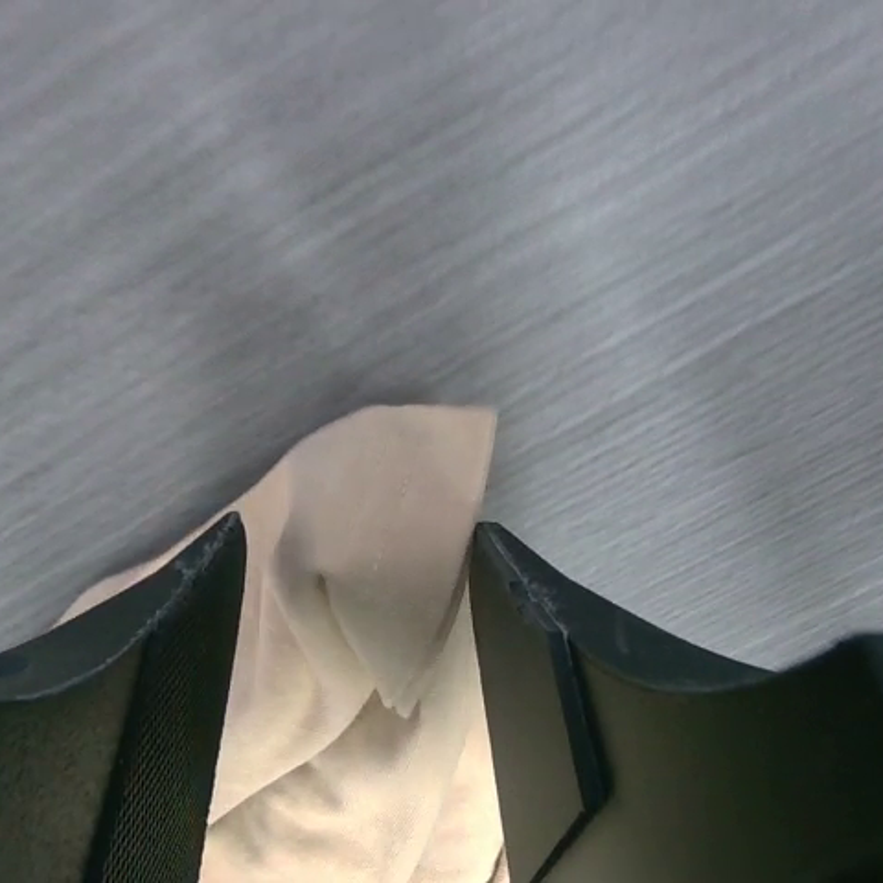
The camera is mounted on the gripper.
- How far left or right of the fingertips is the tan cloth @ [354, 764]? I need it in centimetres.
- 0.3 centimeters left
